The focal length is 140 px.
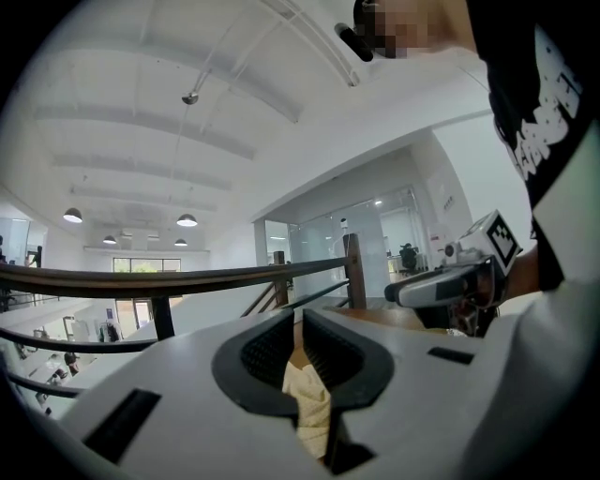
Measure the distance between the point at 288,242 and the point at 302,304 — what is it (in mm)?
4004

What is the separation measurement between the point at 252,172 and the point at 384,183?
3.253 meters

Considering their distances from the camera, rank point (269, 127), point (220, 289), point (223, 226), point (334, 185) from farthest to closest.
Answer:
point (223, 226)
point (334, 185)
point (269, 127)
point (220, 289)

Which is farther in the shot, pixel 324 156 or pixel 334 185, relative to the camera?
pixel 334 185

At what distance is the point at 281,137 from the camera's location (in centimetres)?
249.4

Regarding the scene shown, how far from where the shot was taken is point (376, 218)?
3281 mm

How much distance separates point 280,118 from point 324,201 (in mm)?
2520

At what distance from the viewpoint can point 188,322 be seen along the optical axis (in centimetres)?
133.1

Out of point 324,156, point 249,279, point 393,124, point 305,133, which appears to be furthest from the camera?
point 305,133

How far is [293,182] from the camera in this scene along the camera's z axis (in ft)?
7.299

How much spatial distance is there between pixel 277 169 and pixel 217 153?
1713 mm

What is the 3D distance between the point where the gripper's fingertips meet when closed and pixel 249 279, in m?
0.522

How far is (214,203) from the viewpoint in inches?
185.40

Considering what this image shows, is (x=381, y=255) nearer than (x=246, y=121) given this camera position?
No

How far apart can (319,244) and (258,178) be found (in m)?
2.574

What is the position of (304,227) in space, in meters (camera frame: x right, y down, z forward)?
(0.158, -0.447, 4.775)

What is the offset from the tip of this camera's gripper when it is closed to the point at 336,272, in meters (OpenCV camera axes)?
(0.986, 0.815, 3.628)

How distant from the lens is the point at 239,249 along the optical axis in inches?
152.24

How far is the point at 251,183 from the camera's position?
3.201 m

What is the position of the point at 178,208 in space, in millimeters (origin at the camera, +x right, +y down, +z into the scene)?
(-4363, -1155, 4146)

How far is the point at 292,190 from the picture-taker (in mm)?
2243

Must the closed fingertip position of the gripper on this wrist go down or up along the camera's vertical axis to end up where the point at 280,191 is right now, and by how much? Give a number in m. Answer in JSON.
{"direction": "up", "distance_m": 0.929}

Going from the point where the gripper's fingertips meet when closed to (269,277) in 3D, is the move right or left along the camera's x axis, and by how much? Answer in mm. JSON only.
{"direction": "left", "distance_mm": 150}

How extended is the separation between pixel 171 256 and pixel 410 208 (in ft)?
28.903

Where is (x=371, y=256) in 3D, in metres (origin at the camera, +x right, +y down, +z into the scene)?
(1.811, 0.401, 3.325)

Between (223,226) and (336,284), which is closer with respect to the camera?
(336,284)

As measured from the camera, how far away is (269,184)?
270.0 cm
